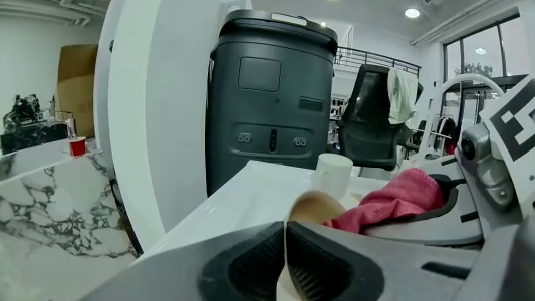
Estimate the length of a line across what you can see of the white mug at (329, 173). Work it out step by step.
Real span ≈ 8.1 cm
Endpoints: (316, 168), (348, 180)
Apparent span = √((348 − 316)² + (180 − 168)²) = 34 px
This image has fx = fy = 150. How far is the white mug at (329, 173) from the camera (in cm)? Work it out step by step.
Distance from the camera = focal length × real span ÷ apparent span = 150 × 8.1 ÷ 34 = 35.7 cm
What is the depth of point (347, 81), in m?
4.860
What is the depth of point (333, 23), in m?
4.619
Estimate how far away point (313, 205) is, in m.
0.153
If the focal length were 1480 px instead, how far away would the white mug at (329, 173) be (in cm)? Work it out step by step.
Distance from the camera = focal length × real span ÷ apparent span = 1480 × 8.1 ÷ 34 = 352.6 cm
